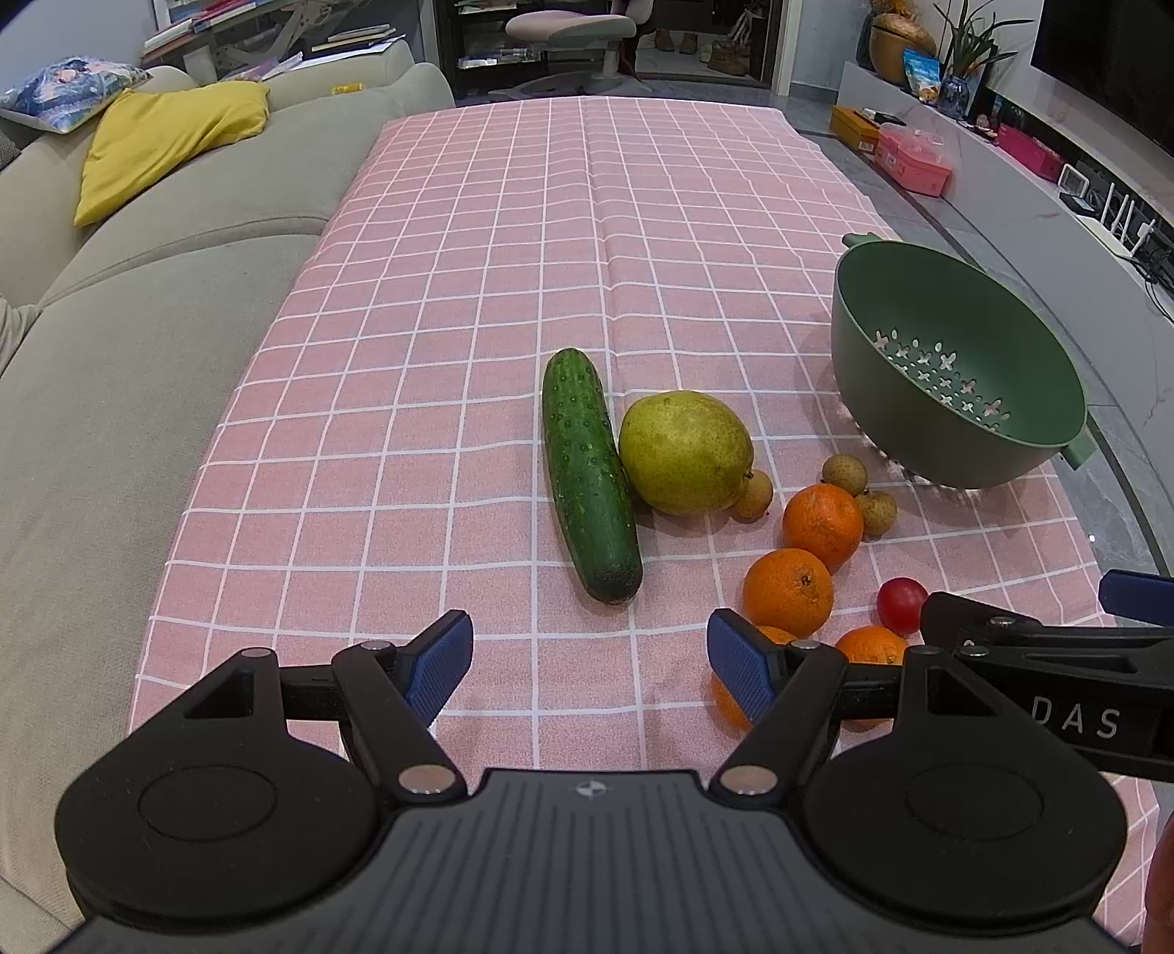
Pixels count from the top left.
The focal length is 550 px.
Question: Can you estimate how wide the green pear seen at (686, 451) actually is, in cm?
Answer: 6.5 centimeters.

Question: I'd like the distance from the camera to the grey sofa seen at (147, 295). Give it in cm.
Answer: 45.4 centimeters.

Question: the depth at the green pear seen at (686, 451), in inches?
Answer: 9.7 inches.

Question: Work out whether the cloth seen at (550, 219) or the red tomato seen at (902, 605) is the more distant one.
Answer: The cloth.

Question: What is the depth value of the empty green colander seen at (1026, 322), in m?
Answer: 0.300 meters.

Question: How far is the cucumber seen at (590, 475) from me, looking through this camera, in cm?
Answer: 26.4 centimeters.

